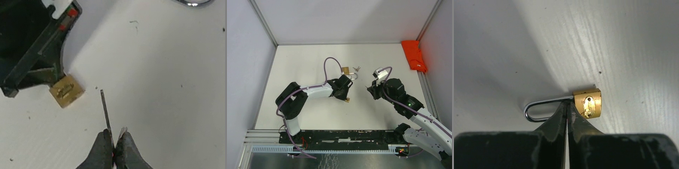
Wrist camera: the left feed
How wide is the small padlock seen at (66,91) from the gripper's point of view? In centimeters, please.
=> The small padlock seen at (66,91): about 3.1 cm.
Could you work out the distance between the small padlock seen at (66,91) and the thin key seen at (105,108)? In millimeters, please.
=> Best guess: 46 mm.
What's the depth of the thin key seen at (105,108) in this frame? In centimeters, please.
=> Its depth is about 36.2 cm.
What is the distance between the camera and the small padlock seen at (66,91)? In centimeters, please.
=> Depth: 35.9 cm.
